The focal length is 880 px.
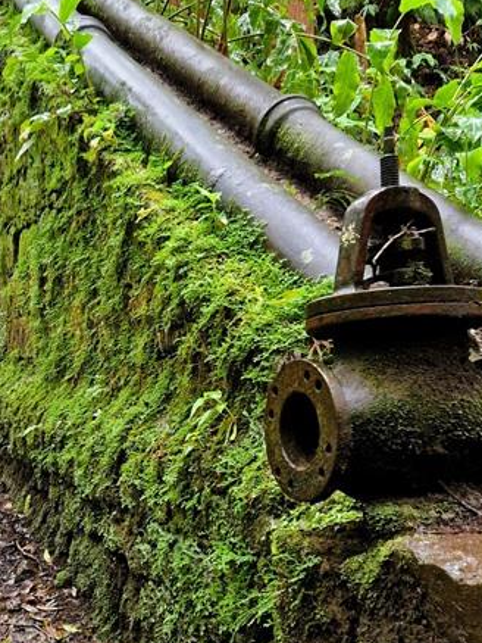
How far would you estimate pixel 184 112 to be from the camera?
417 cm

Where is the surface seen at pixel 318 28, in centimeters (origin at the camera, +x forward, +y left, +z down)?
(755, -58, -231)

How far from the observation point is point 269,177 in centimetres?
366

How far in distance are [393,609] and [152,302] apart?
2054 millimetres

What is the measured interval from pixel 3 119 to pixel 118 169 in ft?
6.65

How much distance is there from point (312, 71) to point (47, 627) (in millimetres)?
3177

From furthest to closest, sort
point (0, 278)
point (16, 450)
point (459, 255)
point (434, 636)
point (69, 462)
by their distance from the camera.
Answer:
point (0, 278) > point (16, 450) > point (69, 462) > point (459, 255) > point (434, 636)

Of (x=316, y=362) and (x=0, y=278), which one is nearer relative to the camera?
(x=316, y=362)

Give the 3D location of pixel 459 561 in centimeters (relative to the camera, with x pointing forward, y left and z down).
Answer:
(180, -43, 48)

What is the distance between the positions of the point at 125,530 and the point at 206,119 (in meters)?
1.95

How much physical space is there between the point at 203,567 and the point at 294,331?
82 centimetres

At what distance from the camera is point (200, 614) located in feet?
9.18

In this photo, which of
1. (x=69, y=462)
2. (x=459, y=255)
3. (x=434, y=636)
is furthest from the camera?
(x=69, y=462)

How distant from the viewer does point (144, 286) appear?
3.78m

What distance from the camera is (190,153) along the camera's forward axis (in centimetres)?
389

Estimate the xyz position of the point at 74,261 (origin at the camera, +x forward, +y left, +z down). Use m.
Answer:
(4.63, 0.88, -0.31)

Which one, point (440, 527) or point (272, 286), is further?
point (272, 286)

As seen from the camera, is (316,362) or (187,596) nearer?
(316,362)

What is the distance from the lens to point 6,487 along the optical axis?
202 inches

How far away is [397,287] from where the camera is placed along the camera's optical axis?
1960mm

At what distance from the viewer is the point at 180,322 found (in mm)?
3469

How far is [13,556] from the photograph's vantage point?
14.5ft

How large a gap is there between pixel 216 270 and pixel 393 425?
1425mm
